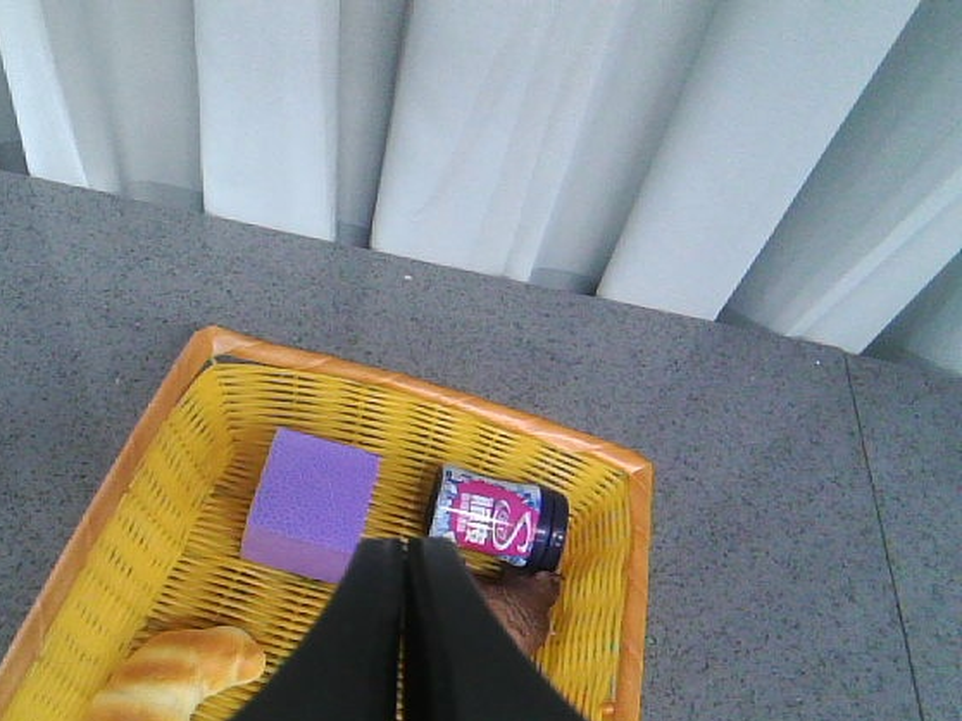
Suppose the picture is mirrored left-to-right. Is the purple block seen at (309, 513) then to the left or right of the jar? Right.
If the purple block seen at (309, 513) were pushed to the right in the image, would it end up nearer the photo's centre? Yes.
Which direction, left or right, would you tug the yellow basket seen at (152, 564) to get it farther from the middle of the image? Left.
